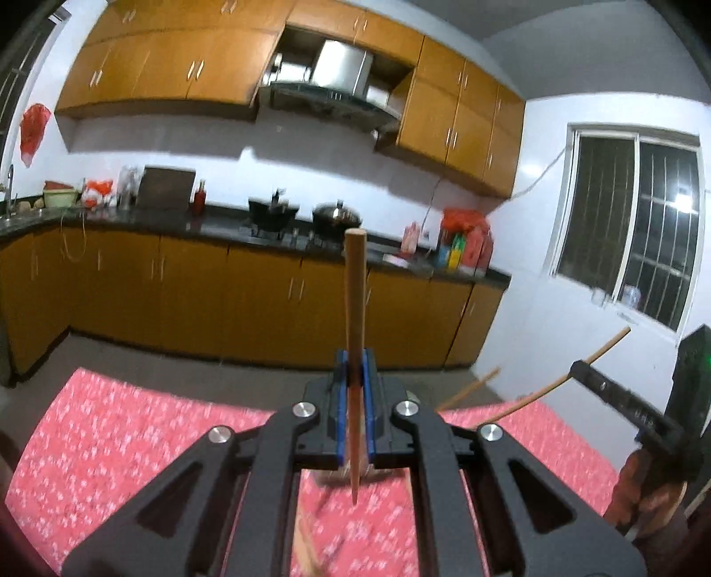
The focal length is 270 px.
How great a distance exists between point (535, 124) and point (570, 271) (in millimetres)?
1249

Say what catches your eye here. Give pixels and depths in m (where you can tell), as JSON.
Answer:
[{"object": "red table cloth", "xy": [133, 426]}, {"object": "wooden stick", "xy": [356, 293], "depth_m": 0.088}]

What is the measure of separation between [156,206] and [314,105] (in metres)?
1.203

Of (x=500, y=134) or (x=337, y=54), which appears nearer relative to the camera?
(x=337, y=54)

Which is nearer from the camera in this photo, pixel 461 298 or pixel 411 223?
pixel 461 298

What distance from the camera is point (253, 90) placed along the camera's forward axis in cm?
113.2

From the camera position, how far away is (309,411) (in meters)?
0.076

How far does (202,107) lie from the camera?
118.4cm

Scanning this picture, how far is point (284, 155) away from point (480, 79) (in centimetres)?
161.6

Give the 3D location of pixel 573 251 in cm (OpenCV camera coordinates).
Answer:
(155.6, -27.2, 147.2)

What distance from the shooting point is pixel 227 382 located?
1307mm

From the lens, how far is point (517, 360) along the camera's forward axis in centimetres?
169.6

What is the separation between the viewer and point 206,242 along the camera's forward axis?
1171mm

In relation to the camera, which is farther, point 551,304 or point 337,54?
point 551,304

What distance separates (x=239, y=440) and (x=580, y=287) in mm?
1934

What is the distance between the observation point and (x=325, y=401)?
8.4 cm

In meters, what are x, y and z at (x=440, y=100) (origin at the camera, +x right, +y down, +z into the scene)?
(0.582, -1.277, 1.458)

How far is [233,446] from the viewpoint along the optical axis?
0.199 ft
